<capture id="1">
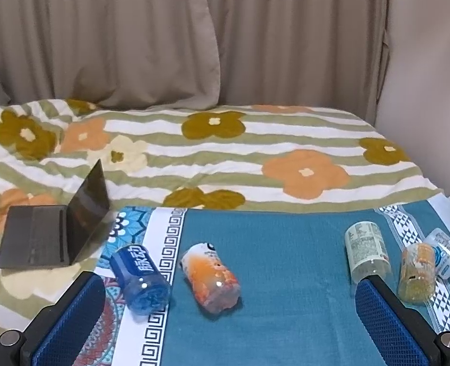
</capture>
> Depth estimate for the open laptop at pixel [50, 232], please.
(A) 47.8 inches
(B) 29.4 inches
B
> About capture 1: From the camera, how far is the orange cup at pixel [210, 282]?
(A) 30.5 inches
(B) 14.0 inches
B
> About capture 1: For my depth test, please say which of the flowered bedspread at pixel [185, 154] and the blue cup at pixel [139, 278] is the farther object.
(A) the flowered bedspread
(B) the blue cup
A
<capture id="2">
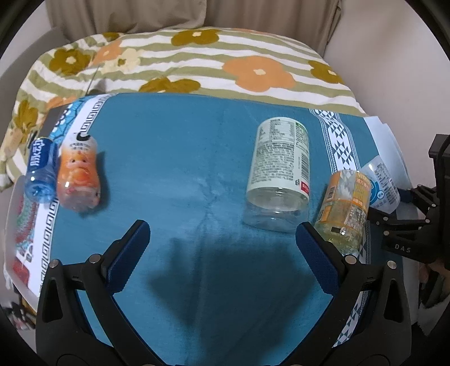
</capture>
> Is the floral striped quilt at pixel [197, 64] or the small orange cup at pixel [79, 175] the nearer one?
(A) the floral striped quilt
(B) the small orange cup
B
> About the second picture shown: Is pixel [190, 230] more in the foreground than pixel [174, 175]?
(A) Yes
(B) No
A
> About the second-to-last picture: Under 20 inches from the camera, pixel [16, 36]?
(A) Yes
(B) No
B
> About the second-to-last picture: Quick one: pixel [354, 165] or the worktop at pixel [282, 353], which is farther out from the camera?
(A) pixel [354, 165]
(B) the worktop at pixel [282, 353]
A
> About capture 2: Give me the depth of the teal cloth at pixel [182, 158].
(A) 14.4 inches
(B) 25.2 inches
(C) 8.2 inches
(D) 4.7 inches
C
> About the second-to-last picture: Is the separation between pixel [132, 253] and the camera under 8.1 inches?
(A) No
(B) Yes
A
